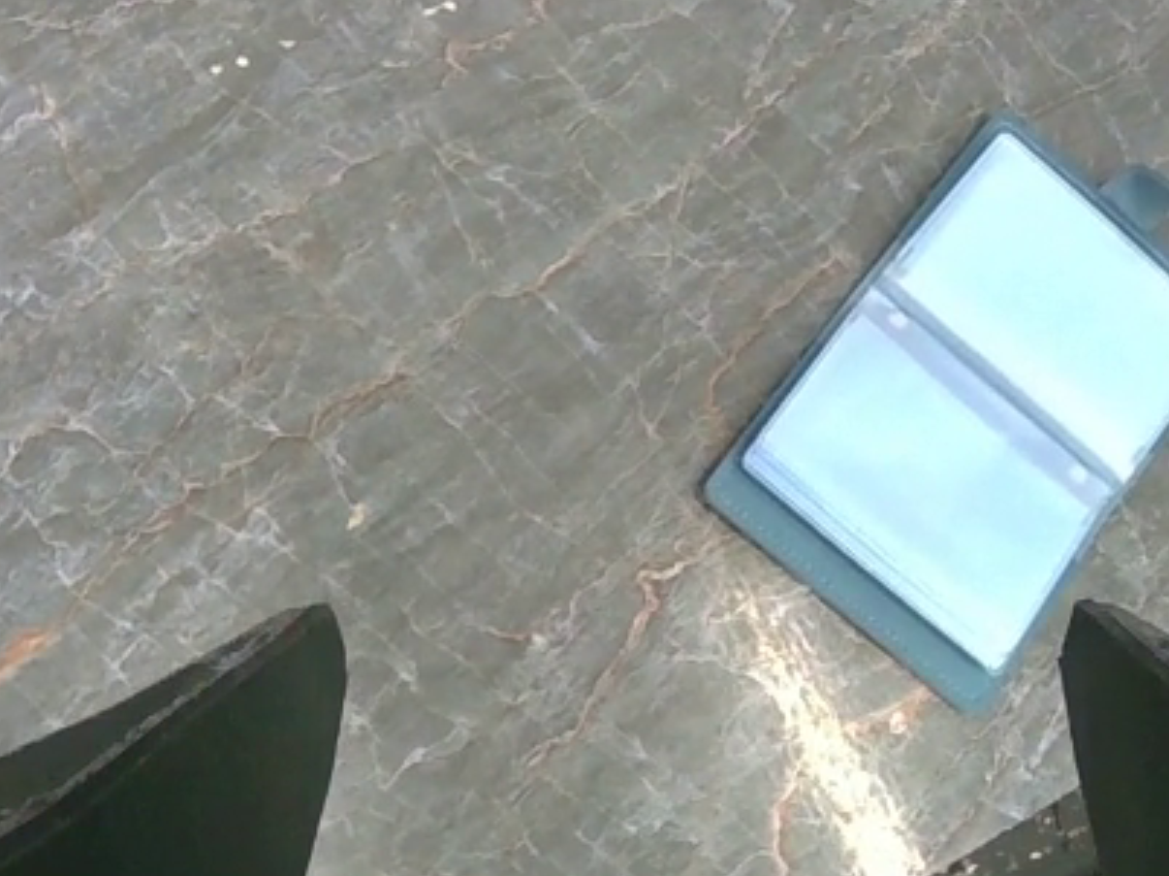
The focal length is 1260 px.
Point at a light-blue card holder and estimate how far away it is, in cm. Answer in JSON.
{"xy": [932, 464], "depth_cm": 36.6}
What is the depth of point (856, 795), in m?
0.36
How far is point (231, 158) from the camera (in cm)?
34.4
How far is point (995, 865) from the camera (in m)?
0.36
